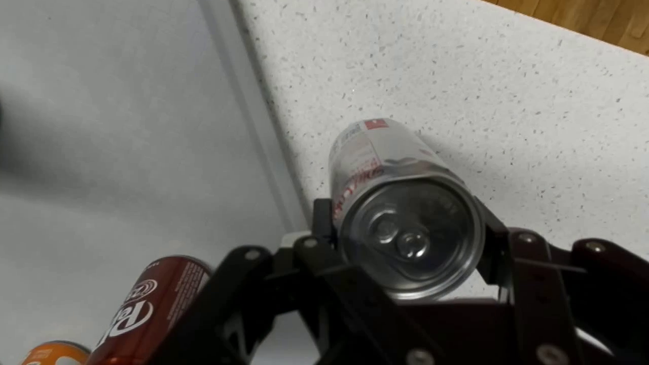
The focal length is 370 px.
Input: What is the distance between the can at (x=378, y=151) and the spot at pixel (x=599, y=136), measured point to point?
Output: 21.1 cm
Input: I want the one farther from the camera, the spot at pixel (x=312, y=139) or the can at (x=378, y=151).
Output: the spot at pixel (x=312, y=139)
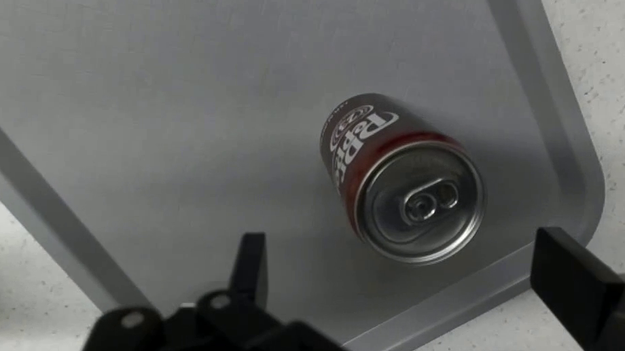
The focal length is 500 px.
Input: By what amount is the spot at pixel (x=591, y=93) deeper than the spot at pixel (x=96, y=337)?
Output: 20.7 cm
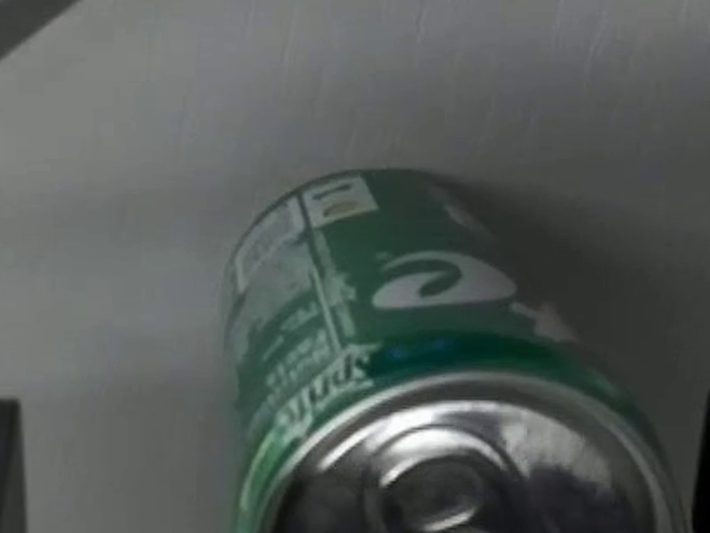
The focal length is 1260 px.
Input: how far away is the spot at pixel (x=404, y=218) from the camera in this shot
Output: 21.2 cm
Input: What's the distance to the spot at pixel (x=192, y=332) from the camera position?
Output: 25.8 cm
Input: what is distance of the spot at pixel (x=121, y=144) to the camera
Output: 24.4 cm
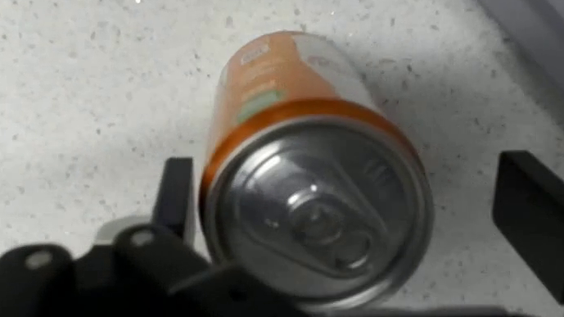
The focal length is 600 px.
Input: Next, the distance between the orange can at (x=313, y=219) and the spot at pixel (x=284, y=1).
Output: 11.2 cm
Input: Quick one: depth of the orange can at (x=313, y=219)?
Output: 13.9 cm
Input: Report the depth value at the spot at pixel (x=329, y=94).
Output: 14.5 cm
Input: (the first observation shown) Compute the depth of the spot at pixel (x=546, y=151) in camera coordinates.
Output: 27.4 cm
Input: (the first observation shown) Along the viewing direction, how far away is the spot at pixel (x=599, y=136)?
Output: 27.3 cm
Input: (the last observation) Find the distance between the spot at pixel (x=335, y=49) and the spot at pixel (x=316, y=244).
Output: 8.9 cm
